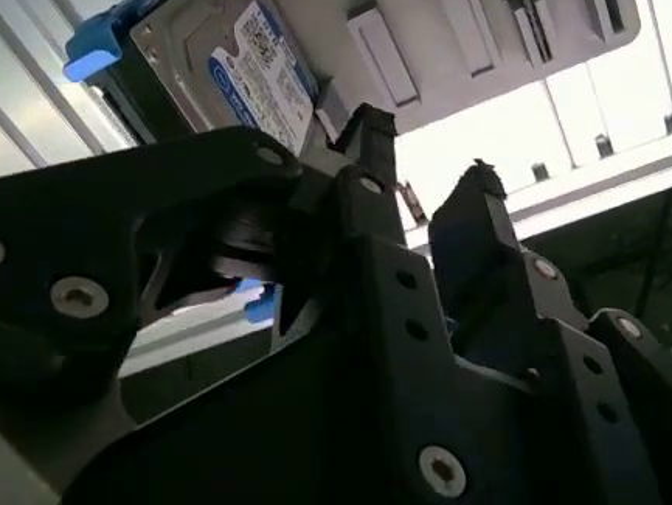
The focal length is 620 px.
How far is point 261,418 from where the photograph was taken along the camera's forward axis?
0.235ft

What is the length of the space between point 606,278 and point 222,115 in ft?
4.411

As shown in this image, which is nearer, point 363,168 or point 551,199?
point 363,168

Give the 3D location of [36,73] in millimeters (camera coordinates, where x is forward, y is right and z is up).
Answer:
(354, -170, 102)

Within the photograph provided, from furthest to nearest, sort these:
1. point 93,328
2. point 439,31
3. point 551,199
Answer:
point 551,199, point 439,31, point 93,328

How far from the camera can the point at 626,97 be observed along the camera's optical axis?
0.329 m

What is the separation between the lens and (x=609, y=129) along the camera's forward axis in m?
0.342

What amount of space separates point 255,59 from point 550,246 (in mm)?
1205

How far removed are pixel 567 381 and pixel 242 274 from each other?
5.5 cm

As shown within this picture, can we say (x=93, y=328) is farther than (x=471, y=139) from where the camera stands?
No

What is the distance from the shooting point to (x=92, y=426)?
6.8cm

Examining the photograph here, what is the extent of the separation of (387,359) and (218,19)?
0.196 metres

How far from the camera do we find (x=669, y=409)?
0.328 feet

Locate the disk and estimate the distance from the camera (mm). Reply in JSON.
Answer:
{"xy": [238, 67], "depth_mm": 237}

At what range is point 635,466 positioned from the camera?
0.249 ft

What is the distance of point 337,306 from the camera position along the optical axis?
0.088m

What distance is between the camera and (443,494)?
0.062 metres

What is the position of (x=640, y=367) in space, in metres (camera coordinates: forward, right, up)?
(0.105, 0.053, -0.020)
